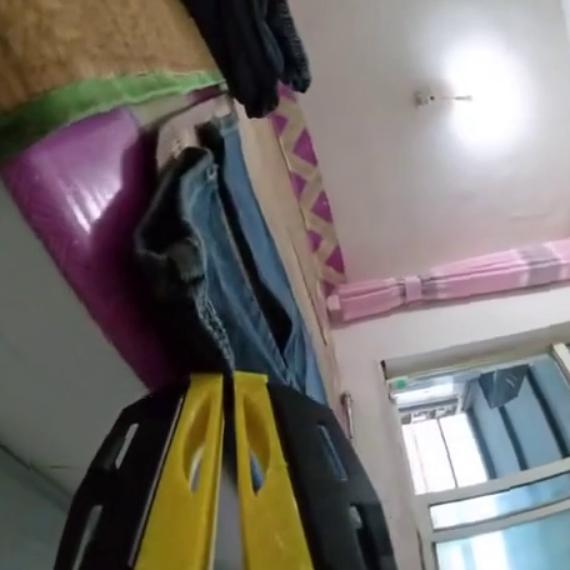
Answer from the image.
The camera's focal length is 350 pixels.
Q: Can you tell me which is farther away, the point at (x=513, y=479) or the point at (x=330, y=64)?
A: the point at (x=330, y=64)
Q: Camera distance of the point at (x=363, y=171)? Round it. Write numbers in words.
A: two hundred seven centimetres
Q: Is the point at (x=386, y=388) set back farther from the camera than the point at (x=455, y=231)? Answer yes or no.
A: no
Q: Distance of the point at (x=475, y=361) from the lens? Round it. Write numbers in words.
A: one hundred ninety-two centimetres
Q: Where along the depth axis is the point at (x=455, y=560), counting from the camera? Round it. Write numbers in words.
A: one hundred thirteen centimetres
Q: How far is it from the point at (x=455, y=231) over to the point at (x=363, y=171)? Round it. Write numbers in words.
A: seventy-four centimetres
